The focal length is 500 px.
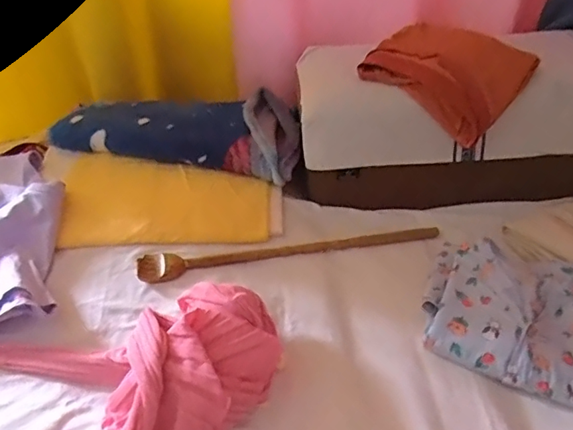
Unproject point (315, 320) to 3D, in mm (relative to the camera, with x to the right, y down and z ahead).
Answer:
(38, 139, 654)

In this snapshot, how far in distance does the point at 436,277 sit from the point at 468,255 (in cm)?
6.5

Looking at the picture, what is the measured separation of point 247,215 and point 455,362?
0.344 meters

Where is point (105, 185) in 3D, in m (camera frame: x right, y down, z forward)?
(-0.281, -0.046, 0.772)

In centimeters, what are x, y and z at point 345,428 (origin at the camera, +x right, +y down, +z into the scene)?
(6.6, 24.1, 56.1)

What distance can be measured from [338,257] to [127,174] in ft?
1.174

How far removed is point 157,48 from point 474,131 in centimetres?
63.0

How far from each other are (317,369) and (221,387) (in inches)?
5.56

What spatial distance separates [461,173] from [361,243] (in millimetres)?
213

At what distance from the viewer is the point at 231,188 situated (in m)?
0.780

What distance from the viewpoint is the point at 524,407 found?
58.3cm

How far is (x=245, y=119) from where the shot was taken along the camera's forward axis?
87.3 cm

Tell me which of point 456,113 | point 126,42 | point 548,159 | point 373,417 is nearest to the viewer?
point 373,417

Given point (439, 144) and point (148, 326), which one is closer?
point (148, 326)

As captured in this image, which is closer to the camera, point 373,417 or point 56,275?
point 373,417

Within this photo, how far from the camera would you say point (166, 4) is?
944 millimetres

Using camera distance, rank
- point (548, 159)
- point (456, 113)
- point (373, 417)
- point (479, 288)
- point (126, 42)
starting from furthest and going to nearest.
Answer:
point (126, 42) > point (548, 159) > point (456, 113) > point (479, 288) > point (373, 417)

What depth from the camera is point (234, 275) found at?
0.693m

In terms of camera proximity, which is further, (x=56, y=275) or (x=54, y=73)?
(x=54, y=73)

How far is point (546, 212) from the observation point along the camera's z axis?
2.517ft

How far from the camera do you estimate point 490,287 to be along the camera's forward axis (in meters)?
0.656

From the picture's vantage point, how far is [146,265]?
687 millimetres

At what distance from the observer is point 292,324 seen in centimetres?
64.8
